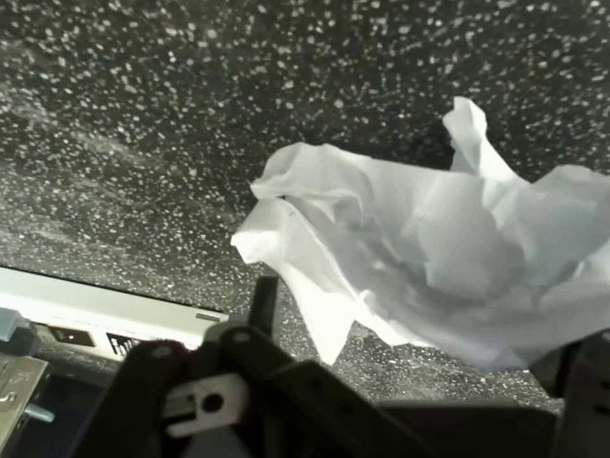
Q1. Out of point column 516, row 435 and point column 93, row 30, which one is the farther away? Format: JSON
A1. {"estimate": "point column 93, row 30"}

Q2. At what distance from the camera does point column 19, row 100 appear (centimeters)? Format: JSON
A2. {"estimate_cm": 17.7}

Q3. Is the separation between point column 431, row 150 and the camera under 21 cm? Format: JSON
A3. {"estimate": true}

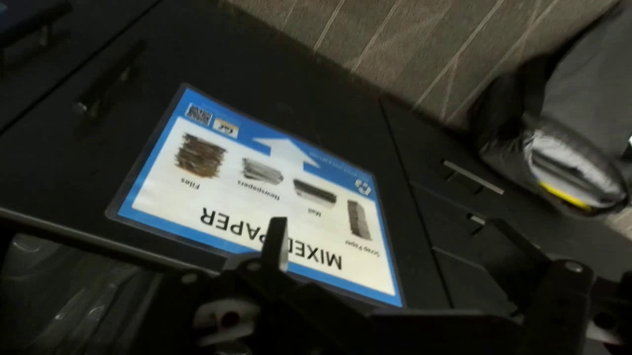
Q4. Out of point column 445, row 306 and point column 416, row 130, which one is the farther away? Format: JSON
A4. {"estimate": "point column 416, row 130"}

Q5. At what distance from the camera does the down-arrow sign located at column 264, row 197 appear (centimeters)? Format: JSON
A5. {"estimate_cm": 37.2}

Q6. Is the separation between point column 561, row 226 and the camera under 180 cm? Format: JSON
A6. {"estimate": true}

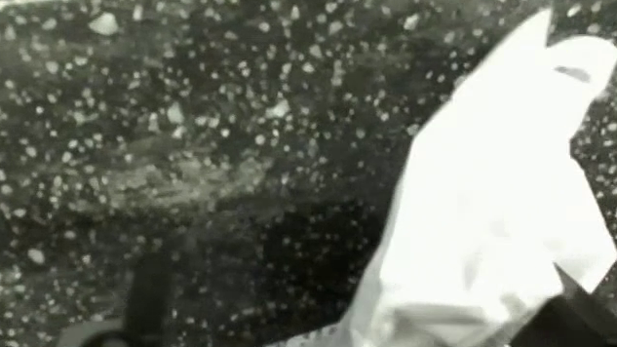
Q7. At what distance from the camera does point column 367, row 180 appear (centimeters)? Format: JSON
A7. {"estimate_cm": 17.3}

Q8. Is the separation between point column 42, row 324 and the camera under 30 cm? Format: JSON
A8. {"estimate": true}

